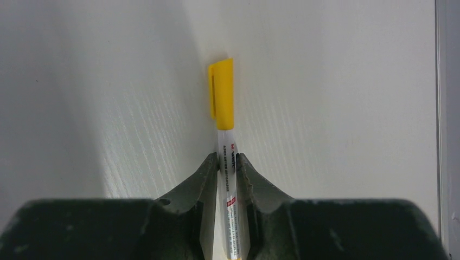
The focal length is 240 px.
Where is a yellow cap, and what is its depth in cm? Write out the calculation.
Pixel: (219, 73)
Opposite edges: (220, 61), (221, 129)
Apparent size = sqrt((221 - 220)^2 + (129 - 61)^2) = 68 px
True size: about 4.0 cm
Depth = focal length * true size / apparent size = 240 * 4.0 / 68 = 14.1 cm
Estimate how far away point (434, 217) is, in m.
0.221
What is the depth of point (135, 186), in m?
0.142
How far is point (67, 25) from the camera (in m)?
0.118
